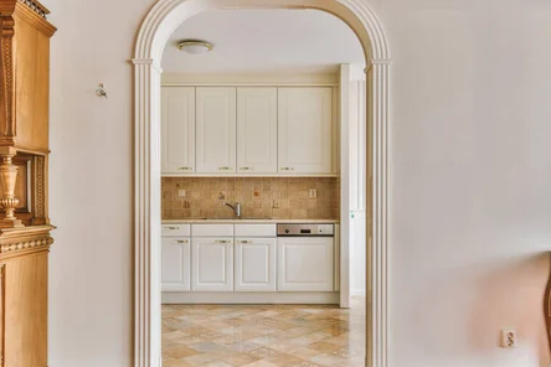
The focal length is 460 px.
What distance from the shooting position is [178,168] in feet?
18.5

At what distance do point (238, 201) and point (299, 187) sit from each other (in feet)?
2.62

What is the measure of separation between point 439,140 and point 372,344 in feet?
4.41

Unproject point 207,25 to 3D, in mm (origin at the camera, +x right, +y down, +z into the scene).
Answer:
(-591, -1384, 4006)

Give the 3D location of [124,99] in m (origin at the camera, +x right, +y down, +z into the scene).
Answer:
(-0.95, -0.53, 2.91)

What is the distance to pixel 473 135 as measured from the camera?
9.51ft

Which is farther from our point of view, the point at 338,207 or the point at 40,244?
the point at 338,207

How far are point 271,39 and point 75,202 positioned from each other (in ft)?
7.89

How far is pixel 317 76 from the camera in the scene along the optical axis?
18.3ft

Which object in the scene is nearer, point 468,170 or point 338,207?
point 468,170

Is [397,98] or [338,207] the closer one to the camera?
[397,98]

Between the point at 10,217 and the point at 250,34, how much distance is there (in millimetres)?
2607

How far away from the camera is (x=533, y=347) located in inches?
114

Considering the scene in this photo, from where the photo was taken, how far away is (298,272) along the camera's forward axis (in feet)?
17.5

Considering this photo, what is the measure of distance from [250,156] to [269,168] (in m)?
0.28

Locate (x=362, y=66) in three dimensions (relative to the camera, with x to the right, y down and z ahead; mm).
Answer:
(1027, -1377, 5368)

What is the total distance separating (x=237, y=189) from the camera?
5.92 m

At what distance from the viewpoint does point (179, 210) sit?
19.4ft

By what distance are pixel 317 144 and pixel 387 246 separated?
113 inches

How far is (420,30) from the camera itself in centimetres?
290

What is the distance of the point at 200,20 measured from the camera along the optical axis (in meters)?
3.89
